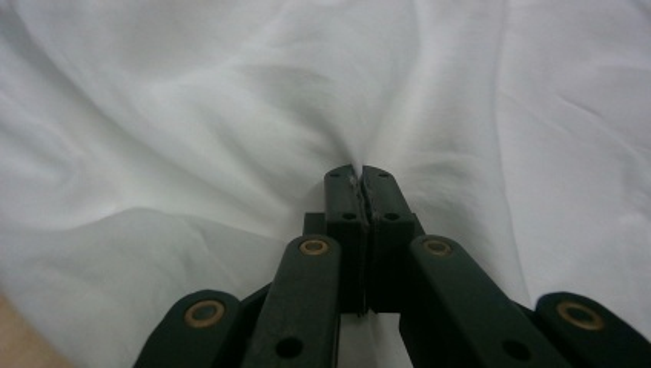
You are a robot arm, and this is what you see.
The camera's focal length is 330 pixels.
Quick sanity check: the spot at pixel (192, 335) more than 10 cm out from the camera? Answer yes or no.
no
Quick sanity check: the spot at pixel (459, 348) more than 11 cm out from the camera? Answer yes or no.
no
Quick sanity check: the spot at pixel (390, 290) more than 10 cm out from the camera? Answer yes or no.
no
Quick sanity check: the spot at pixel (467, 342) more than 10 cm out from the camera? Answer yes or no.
no
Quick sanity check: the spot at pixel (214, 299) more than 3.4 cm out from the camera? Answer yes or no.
yes
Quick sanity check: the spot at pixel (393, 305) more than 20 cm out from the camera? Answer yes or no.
no
